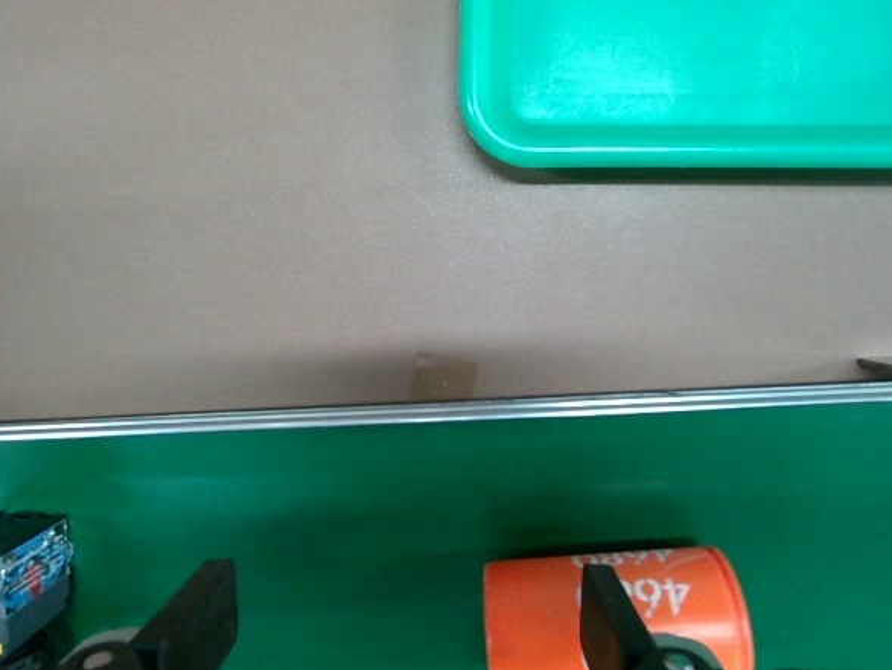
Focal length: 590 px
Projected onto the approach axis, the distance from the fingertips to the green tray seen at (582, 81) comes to 0.112 m.
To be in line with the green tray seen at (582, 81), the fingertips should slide 0.068 m to the right.
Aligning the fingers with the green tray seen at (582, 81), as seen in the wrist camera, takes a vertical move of 0.172 m up.
